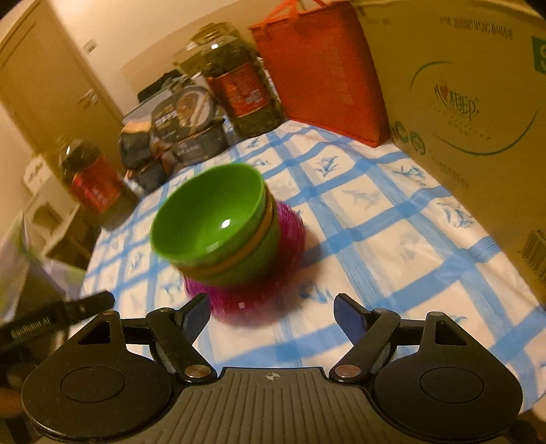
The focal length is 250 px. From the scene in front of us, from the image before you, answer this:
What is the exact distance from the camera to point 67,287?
82.4 centimetres

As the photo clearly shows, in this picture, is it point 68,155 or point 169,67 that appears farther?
point 169,67

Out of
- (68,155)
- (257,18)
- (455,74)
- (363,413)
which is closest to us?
(363,413)

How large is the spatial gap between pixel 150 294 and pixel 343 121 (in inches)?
20.00

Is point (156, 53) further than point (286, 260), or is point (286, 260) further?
point (156, 53)

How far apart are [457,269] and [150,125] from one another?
0.812 meters

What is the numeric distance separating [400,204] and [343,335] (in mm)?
203

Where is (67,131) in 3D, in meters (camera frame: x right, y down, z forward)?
(-1.702, -0.869, 1.481)

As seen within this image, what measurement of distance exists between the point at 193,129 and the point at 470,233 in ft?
2.163

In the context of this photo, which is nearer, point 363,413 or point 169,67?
point 363,413

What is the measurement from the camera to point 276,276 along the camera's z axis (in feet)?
0.971

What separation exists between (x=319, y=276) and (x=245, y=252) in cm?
11.2

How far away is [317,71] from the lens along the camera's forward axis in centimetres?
41.6

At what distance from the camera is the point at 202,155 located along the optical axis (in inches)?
26.57

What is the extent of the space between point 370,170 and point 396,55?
0.654ft

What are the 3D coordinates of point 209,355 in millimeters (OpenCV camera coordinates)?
(-83, 157, 302)

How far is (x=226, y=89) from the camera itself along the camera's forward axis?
1.897 feet

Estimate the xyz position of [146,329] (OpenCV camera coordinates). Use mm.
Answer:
(-46, 34, 81)

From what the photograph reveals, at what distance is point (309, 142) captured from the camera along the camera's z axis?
53.5cm

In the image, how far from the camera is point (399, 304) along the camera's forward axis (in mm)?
250

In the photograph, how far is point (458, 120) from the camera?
8.28 inches

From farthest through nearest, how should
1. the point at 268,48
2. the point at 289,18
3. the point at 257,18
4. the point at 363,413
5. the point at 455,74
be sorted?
the point at 257,18 → the point at 268,48 → the point at 289,18 → the point at 455,74 → the point at 363,413

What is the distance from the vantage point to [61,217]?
4.311ft
